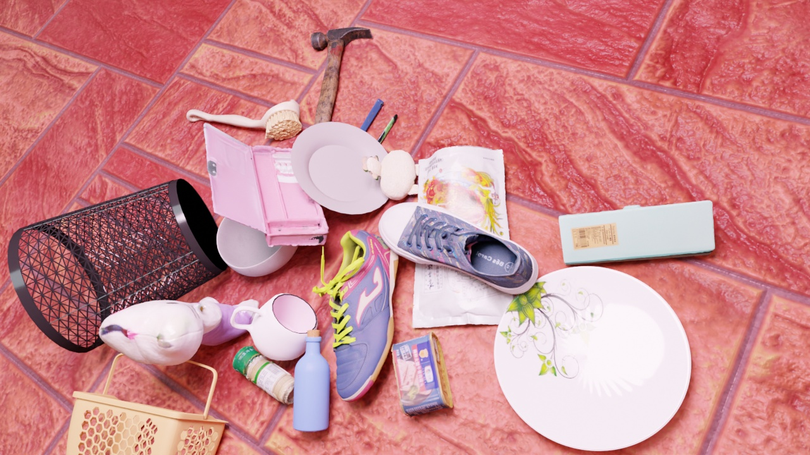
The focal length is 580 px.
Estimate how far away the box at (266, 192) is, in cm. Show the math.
Edge pixels: (204, 124), (323, 244)
True size ≈ 25.9 cm
Size in pixels = √((323 − 204)² + (244 − 124)²) = 169 px
Depth = focal length × true size / size in pixels = 580 × 25.9 / 169 = 88.9 cm
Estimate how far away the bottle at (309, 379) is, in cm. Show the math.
Edge pixels: (313, 329), (311, 431)
True size ≈ 13.8 cm
Size in pixels = √((313 − 311)² + (431 − 329)²) = 102 px
Depth = focal length × true size / size in pixels = 580 × 13.8 / 102 = 78.5 cm
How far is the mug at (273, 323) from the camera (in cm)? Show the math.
Edge pixels: (230, 322), (317, 322)
True size ≈ 12.4 cm
Size in pixels = 317 − 230 = 87 px
Depth = focal length × true size / size in pixels = 580 × 12.4 / 87 = 82.7 cm
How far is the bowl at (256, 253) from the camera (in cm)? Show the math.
Edge pixels: (217, 229), (290, 259)
True size ≈ 12.7 cm
Size in pixels = √((290 − 217)² + (259 − 229)²) = 79 px
Depth = focal length × true size / size in pixels = 580 × 12.7 / 79 = 93.2 cm
